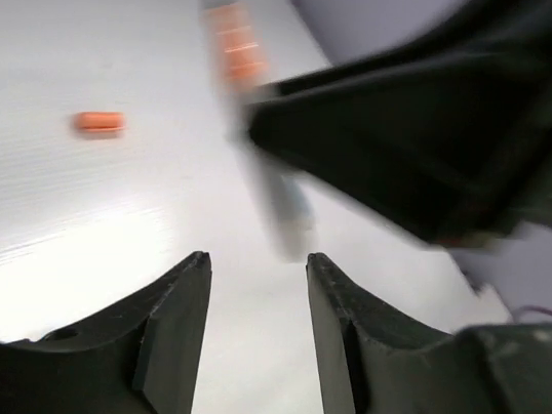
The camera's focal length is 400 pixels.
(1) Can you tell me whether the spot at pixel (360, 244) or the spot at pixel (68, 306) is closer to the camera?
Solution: The spot at pixel (68, 306) is closer to the camera.
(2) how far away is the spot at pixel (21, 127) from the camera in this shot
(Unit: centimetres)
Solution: Somewhere near 35.7 cm.
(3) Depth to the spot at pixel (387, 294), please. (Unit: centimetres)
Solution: About 55.7 cm from the camera.
